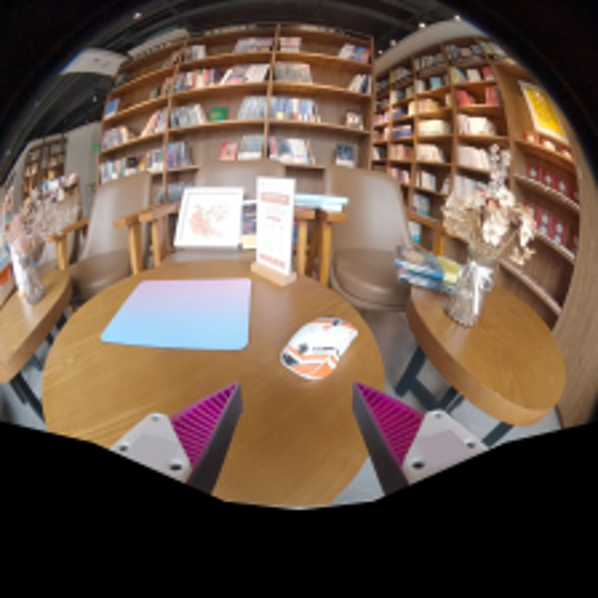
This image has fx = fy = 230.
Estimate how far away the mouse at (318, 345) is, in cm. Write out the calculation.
Real size ≈ 6.2 cm
Endpoints: (298, 332), (338, 358)
Size in pixels = √((338 - 298)² + (358 - 332)²) = 48 px
Distance = focal length · real size / size in pixels = 230 · 6.2 / 48 = 29.7 cm
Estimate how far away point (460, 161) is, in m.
1.52
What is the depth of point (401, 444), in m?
0.08
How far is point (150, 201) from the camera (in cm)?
92.6
